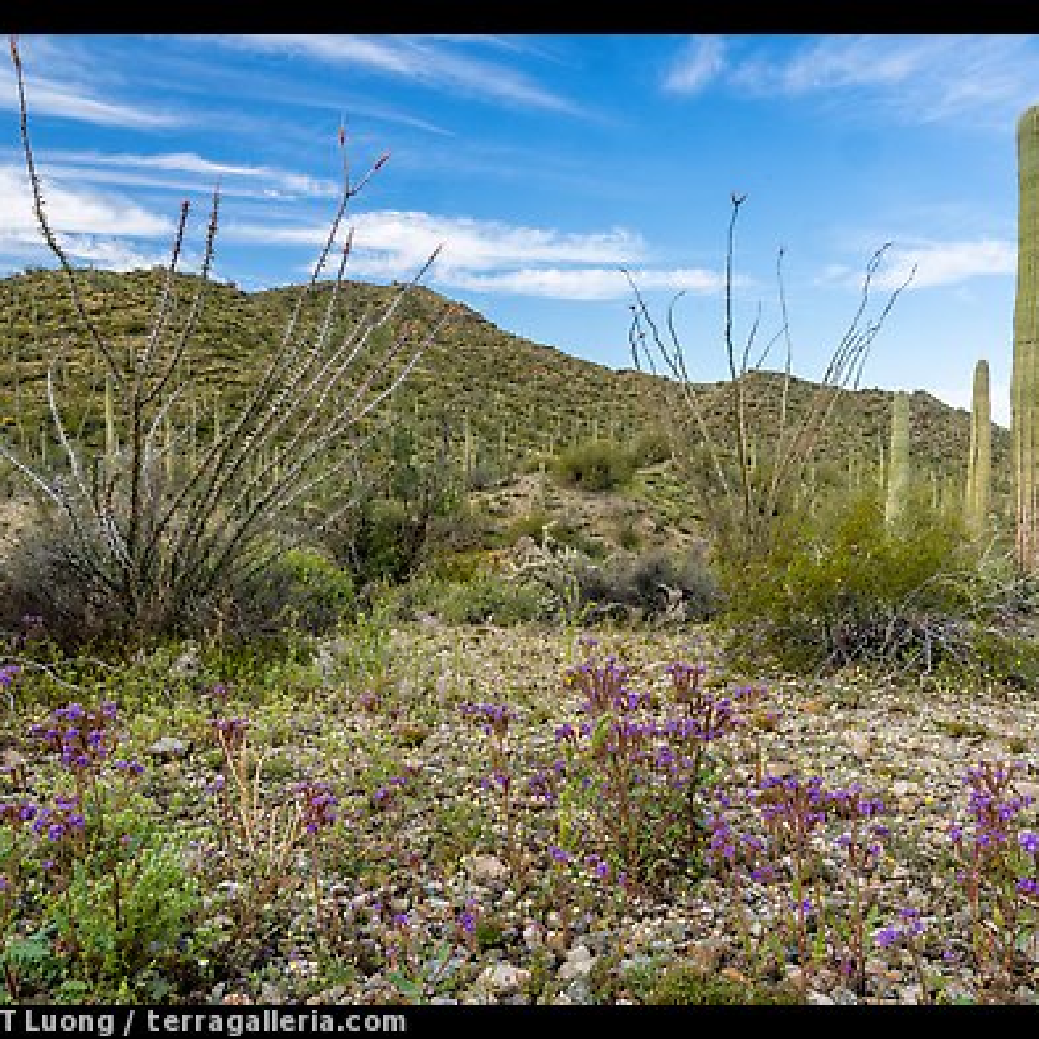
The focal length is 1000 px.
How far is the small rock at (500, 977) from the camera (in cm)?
237.9
